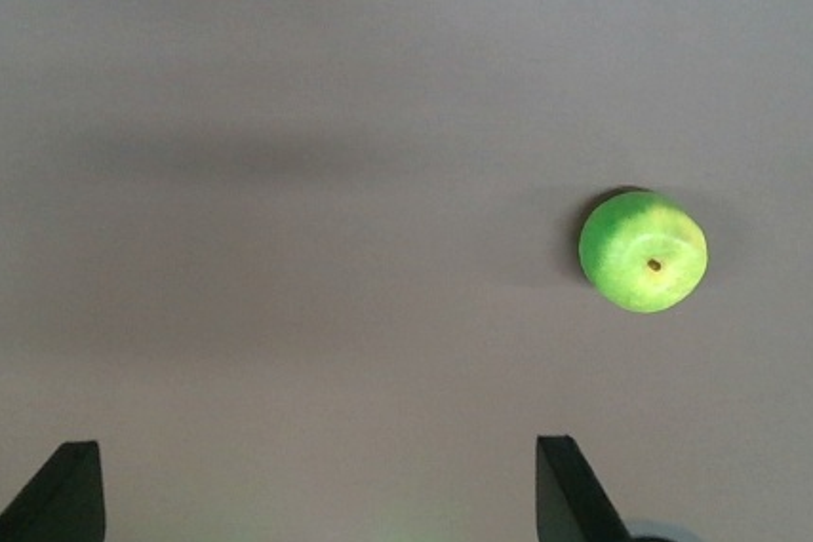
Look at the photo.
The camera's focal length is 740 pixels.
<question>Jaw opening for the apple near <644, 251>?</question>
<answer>Around 8.1 centimetres, I'd say.</answer>
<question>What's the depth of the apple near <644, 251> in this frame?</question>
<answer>48.0 centimetres, roughly.</answer>
